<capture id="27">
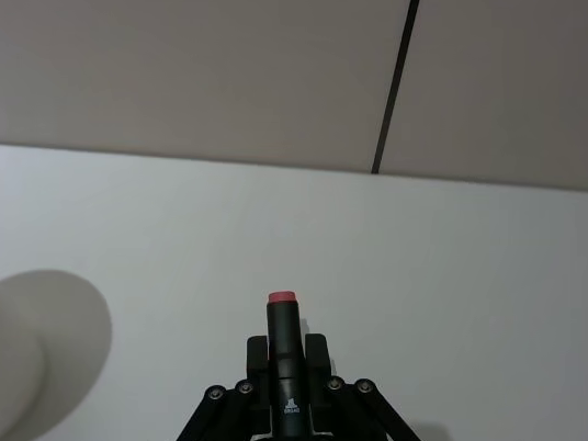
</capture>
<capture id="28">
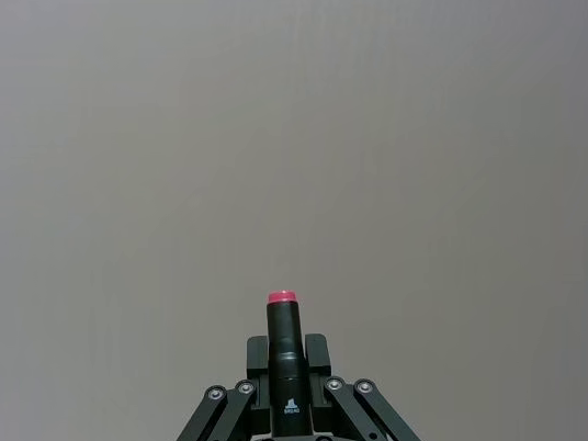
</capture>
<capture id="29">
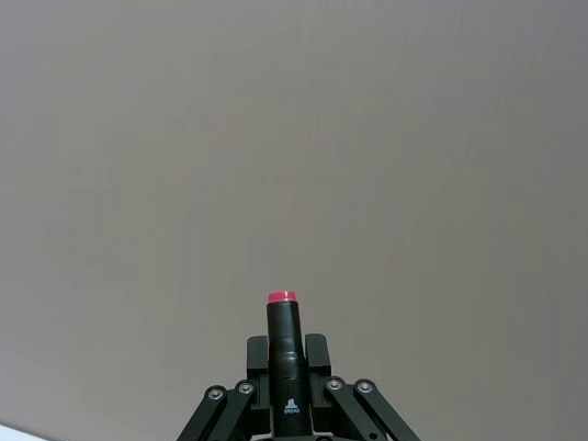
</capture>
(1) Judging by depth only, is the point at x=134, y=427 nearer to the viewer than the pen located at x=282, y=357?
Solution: Nope.
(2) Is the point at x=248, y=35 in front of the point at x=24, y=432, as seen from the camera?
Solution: Yep.
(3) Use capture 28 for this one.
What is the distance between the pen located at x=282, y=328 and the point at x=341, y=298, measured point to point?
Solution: Close to 121 millimeters.
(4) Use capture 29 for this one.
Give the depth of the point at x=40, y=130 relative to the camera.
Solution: The camera is 290 millimeters from the point at x=40, y=130.
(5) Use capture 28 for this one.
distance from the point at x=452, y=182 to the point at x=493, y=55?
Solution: 69 millimeters or so.
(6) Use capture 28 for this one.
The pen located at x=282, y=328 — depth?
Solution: Looks like 153 millimeters.
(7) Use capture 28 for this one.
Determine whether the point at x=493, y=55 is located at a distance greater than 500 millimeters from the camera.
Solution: Nope.
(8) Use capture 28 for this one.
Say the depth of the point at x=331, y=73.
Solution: Depth: 248 millimeters.
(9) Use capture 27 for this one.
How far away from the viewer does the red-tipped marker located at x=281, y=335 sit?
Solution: Roughly 166 millimeters.
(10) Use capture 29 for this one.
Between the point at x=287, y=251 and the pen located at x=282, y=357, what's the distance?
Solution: 128 millimeters
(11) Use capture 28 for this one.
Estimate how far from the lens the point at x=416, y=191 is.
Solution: Somewhere near 249 millimeters.
